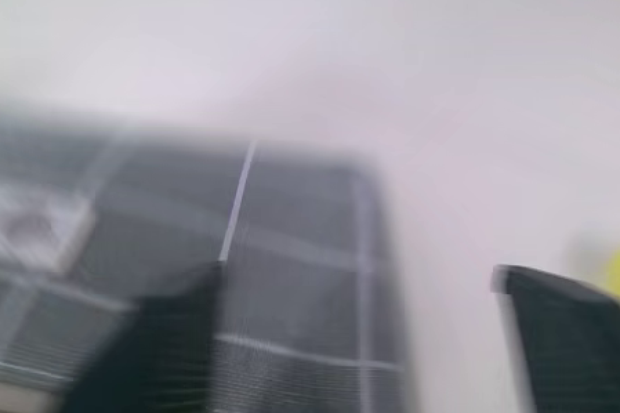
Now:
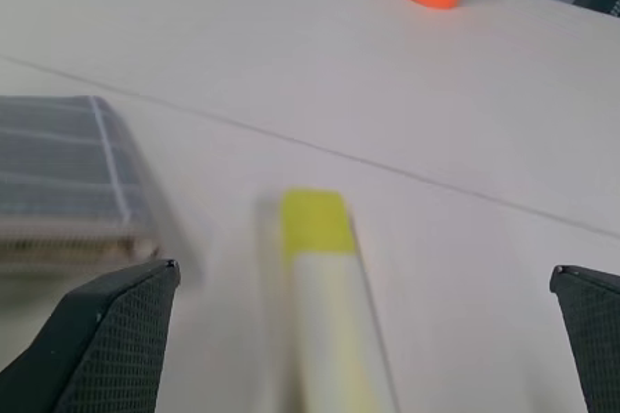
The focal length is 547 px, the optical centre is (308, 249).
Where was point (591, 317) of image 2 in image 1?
on the gripper
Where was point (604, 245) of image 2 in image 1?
out of view
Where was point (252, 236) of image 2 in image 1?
hidden
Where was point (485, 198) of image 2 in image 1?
out of view
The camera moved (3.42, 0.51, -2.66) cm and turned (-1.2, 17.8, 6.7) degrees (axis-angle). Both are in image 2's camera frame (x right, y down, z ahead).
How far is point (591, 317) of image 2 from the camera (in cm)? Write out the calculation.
Match in image 1: it moves with the camera, so can't triangulate
Depth ≈ 8.9 cm
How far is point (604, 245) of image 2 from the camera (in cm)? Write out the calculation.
Match in image 1: out of view, so can't triangulate
Depth ≈ 26.5 cm
